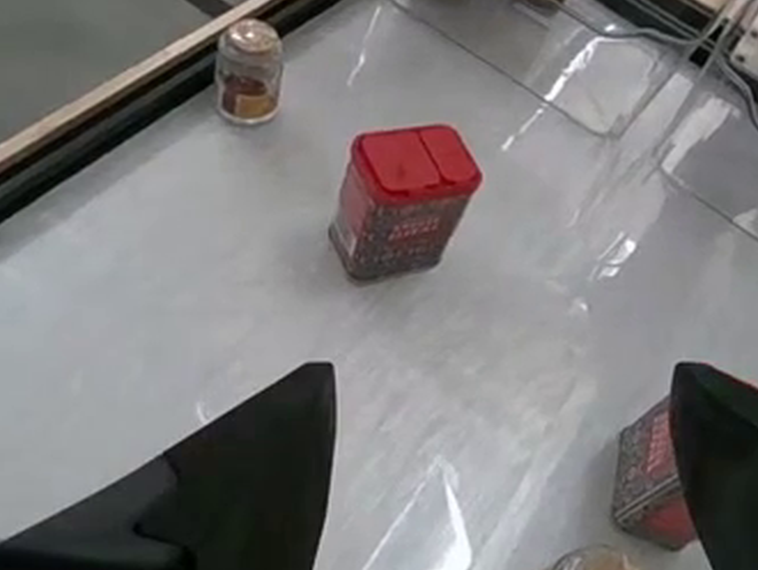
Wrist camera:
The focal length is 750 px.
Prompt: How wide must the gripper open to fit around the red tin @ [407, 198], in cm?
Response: approx. 7.0 cm

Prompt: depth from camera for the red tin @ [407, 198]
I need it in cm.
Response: approx. 39.2 cm

